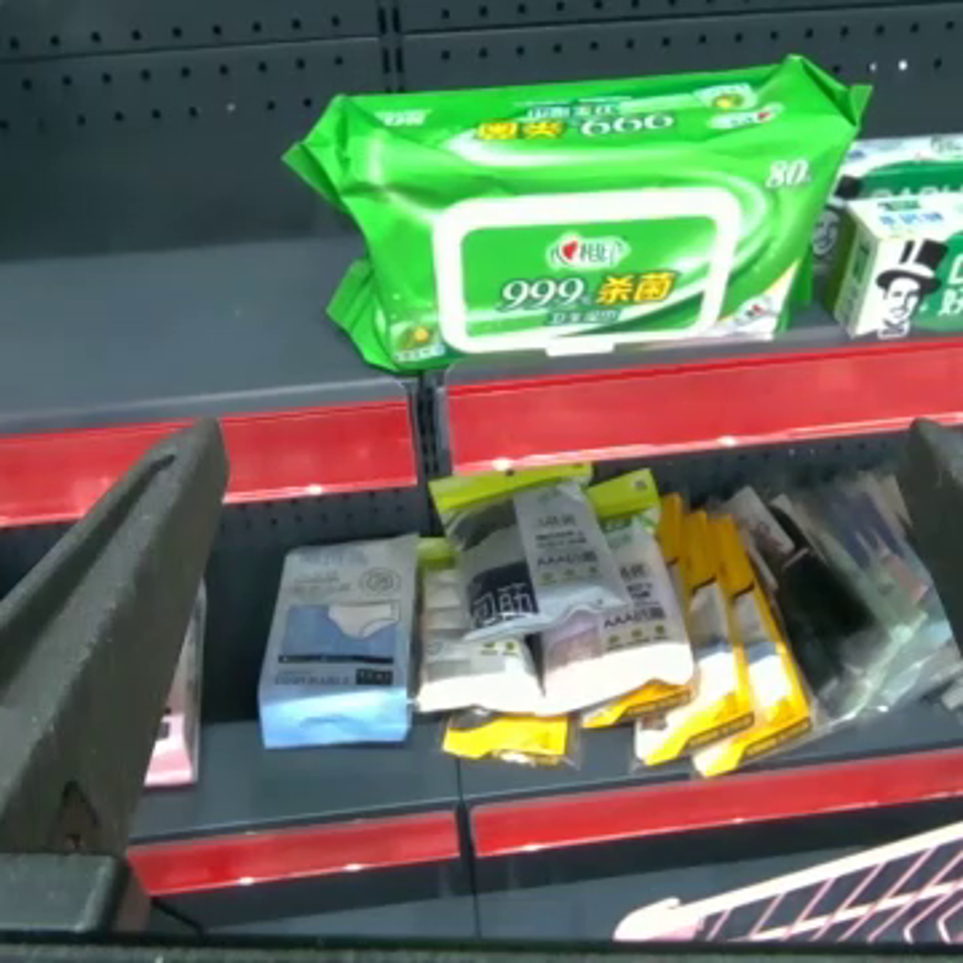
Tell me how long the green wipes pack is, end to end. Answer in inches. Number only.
7
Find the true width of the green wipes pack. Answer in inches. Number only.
4
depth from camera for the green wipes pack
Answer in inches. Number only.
13
